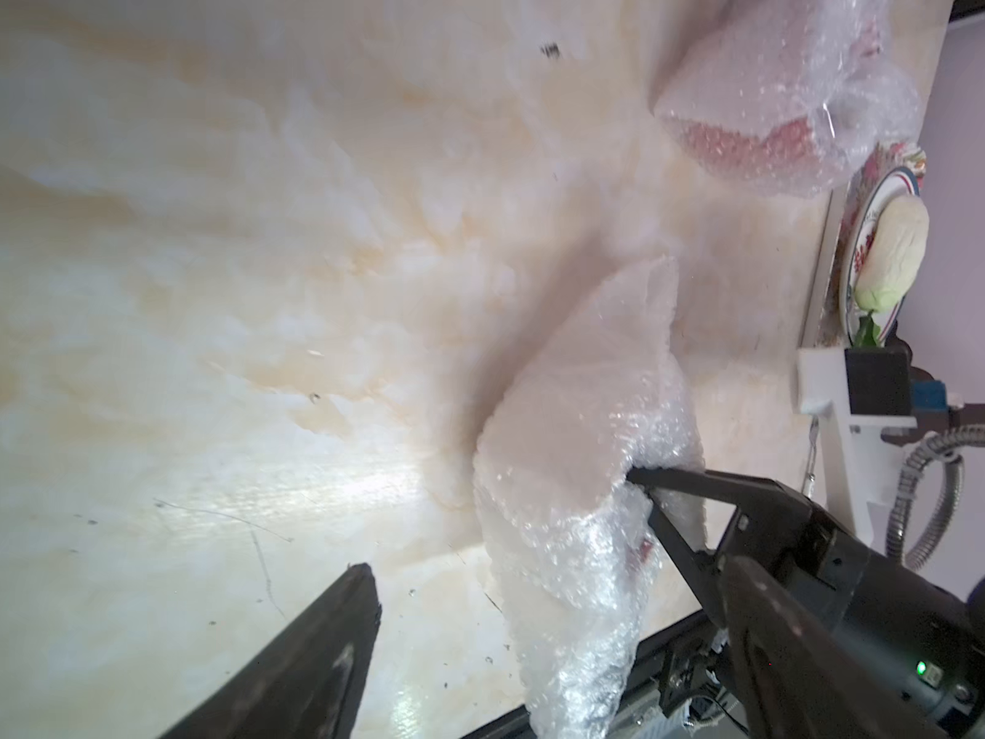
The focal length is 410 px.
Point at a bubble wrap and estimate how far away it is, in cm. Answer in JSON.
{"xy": [781, 101], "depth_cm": 20.7}
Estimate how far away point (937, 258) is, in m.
0.578
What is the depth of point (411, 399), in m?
0.214
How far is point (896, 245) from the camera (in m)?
0.452
